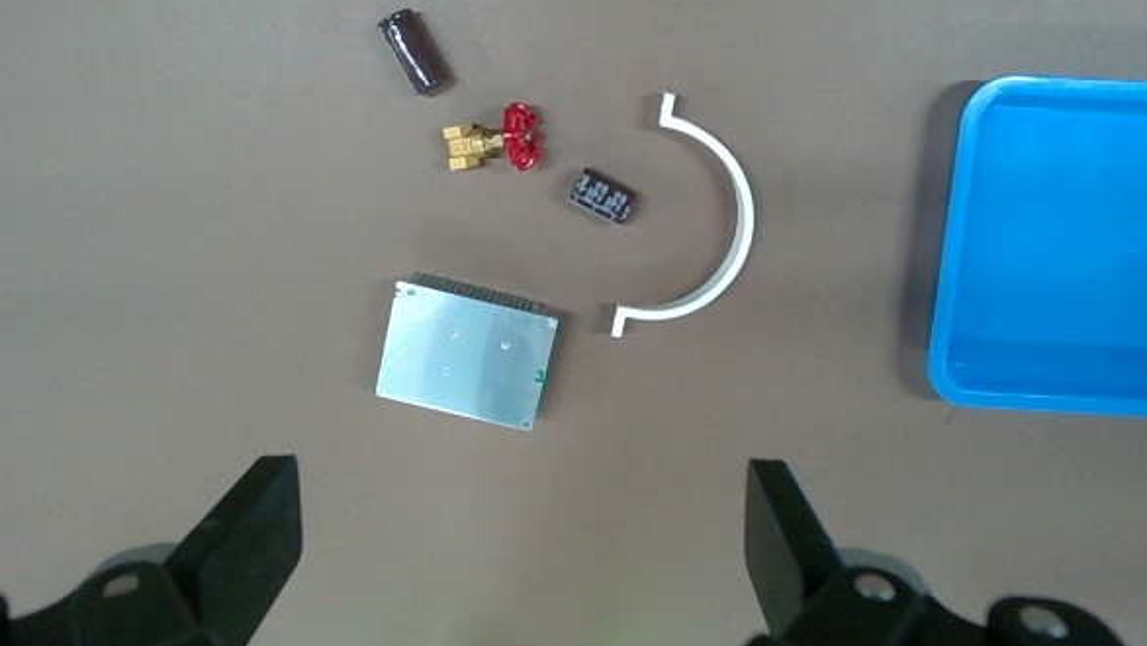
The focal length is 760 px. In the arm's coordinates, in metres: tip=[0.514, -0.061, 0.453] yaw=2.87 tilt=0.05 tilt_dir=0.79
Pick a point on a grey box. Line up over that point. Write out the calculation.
Grey box: at (470, 347)
Where the gripper would land: (570, 217)
Offset right in the image ~ -0.080 m
Offset up in the image ~ -0.098 m
Image right, in the arm's axes = (cos(yaw), sin(yaw)) = (cos(2.87), sin(2.87)) = (-0.963, 0.268)
Image up, in the arm's axes = (-sin(yaw), cos(yaw)) = (-0.268, -0.963)
Move = offset right * image right + offset up * image up = -0.080 * (-0.963, 0.268) + (-0.098) * (-0.268, -0.963) = (0.103, 0.073) m
Target = tip + move = (0.514, -0.061) + (0.103, 0.073) = (0.617, 0.012) m
Length of the move = sqrt(0.103**2 + 0.073**2) = 0.126 m
Already lined up (within 0.02 m)? 0.126 >= 0.02, so no
